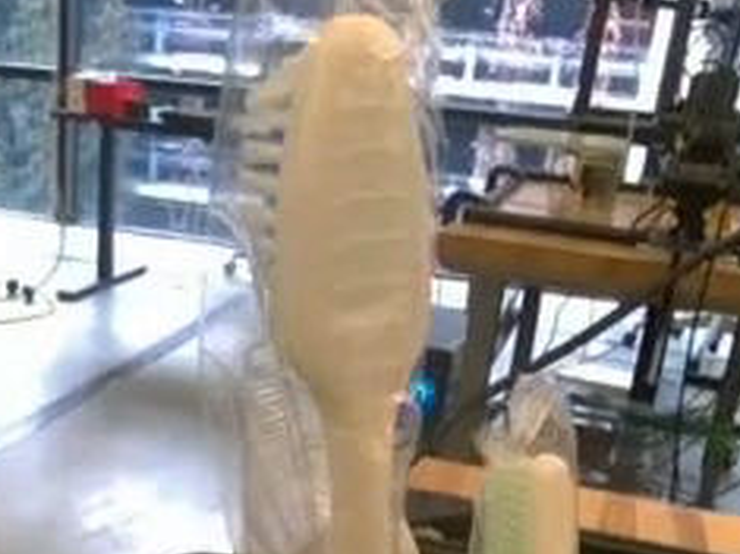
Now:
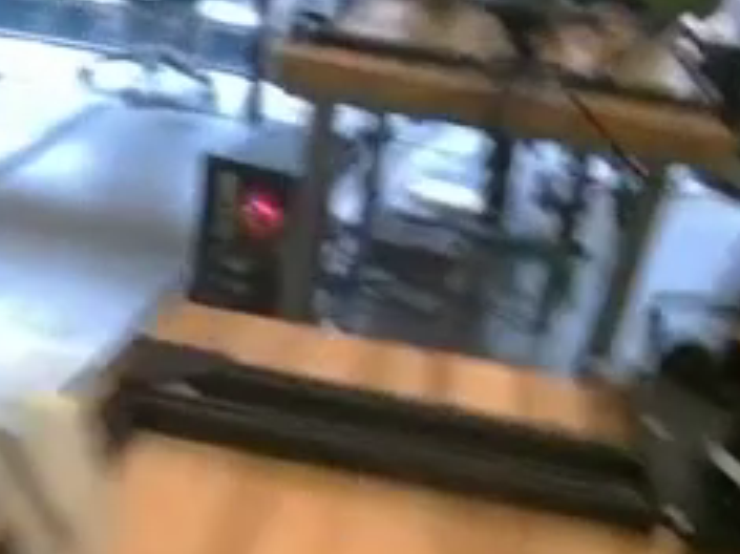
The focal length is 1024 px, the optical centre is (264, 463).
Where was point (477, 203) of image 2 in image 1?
[627, 383]
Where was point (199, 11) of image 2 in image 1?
hidden
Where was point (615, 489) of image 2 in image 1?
out of view
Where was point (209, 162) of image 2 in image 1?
hidden
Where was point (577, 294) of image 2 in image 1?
out of view
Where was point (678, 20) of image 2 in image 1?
out of view
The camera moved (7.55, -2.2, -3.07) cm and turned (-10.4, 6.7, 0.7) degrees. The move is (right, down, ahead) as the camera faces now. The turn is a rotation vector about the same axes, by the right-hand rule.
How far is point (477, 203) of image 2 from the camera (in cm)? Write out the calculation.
Match in image 1: (627, 383)
Lens distortion: small
Without the rotation = (627, 383) rotated by (10.4, -6.7, -0.7) degrees = (504, 193)
Shift in x = 504 - 477 = 27 px
Pixels from centre = 504 - 264 = 240 px
Depth = (focal length * move right - pixels from centre * move ahead) / shift = (1024 * 7.55 - 240 * (-3.07)) / 27 = (7731.2 - (-736.8)) / 27 = 8468 / 27 = 313.6 cm
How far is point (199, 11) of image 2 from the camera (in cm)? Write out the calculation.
Match in image 1: hidden, so can't triangulate
Depth ~ 422.0 cm
